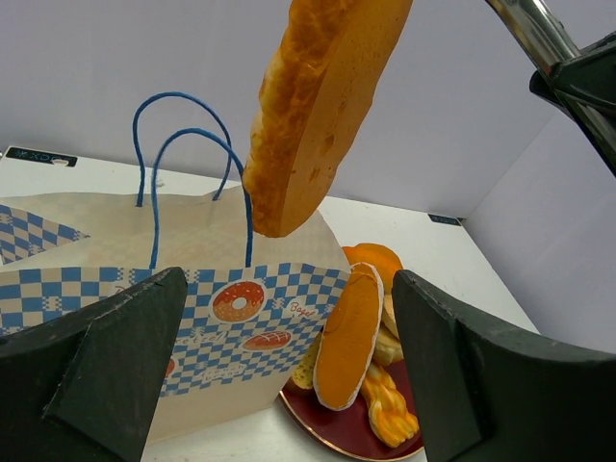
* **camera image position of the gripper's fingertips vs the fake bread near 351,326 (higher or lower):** higher
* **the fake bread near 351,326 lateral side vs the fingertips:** right
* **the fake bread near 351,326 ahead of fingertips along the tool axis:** 15.4 centimeters
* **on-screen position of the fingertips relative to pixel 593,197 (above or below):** below
